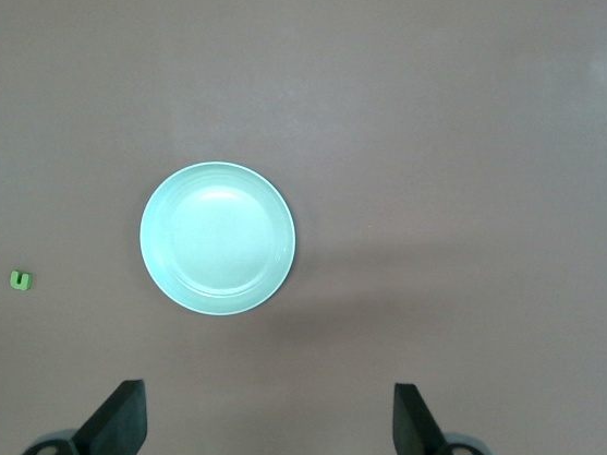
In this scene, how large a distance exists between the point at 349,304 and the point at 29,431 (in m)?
0.495

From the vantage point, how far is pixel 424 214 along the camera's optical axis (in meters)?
0.561

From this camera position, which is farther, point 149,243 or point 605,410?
point 605,410

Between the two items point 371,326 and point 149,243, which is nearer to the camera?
point 149,243

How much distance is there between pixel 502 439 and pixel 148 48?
719mm

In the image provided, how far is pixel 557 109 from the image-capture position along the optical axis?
547 millimetres

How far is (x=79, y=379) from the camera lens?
1.920ft

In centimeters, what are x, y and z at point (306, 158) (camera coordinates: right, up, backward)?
(0.4, 8.9, -55.3)

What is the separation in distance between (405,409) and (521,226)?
1.671ft

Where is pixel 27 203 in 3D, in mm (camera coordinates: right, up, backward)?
(-368, 32, -557)

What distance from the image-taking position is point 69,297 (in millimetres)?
572

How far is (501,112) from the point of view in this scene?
547 mm

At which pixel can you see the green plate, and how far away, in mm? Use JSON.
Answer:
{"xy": [217, 239], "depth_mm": 559}

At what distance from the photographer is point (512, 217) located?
0.562m

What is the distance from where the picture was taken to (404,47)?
0.537m

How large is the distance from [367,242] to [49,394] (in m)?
0.498

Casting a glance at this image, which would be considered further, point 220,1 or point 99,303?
point 99,303

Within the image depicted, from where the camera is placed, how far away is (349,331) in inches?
22.77
